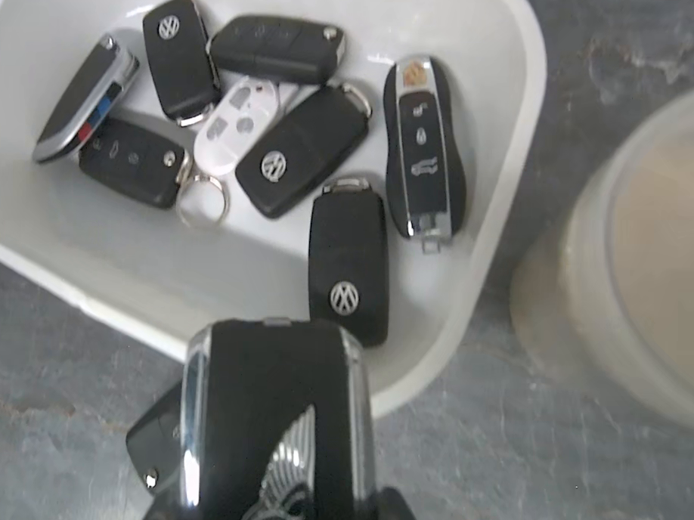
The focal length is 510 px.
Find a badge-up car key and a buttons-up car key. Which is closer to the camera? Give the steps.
Badge-up car key: at (424, 165), depth ~ 21.4 cm
Buttons-up car key: at (278, 48), depth ~ 24.3 cm
Comparison: 21.4 < 24.3
Closer: badge-up car key
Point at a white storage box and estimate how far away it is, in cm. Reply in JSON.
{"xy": [152, 275], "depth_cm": 26.4}
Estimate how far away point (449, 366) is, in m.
0.212
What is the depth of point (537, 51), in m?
0.166
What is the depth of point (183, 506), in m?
0.081
